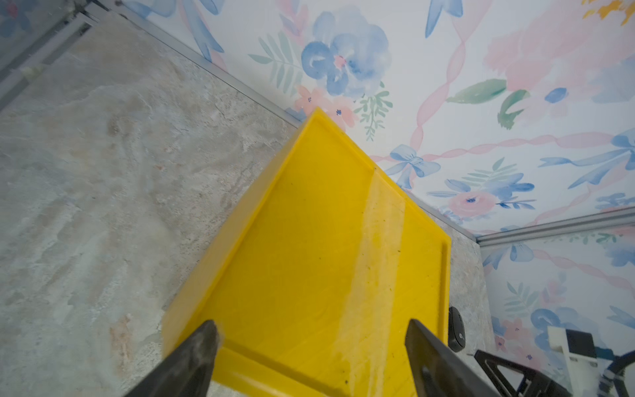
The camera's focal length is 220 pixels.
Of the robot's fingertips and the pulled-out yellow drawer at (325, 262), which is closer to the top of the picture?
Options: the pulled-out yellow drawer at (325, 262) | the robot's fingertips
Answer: the pulled-out yellow drawer at (325, 262)
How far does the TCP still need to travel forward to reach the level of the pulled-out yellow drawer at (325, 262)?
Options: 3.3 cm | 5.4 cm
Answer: 5.4 cm
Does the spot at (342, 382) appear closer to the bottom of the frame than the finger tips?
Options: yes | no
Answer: yes
